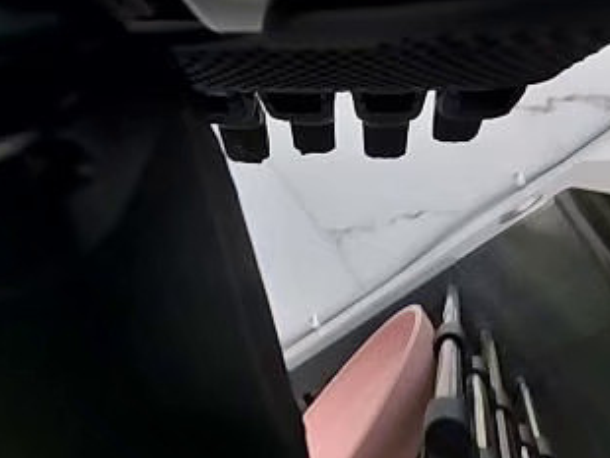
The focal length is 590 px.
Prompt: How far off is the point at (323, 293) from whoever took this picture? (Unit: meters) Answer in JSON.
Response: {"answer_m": 0.513}

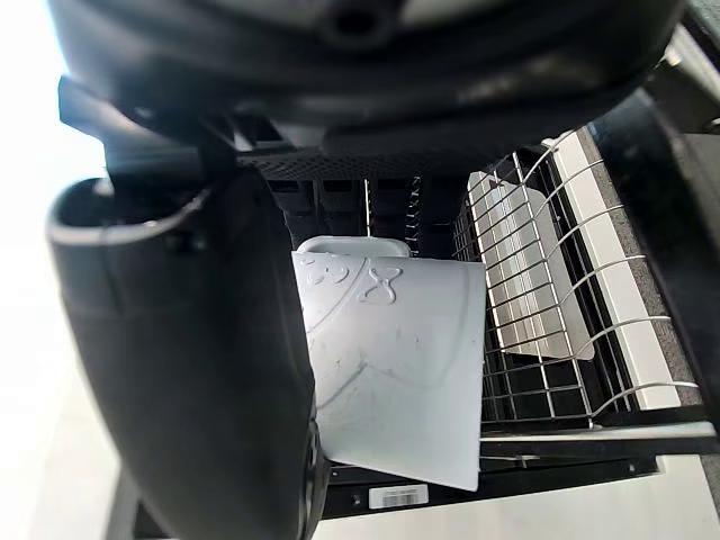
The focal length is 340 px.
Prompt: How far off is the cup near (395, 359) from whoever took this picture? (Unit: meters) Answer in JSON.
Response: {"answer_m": 0.091}

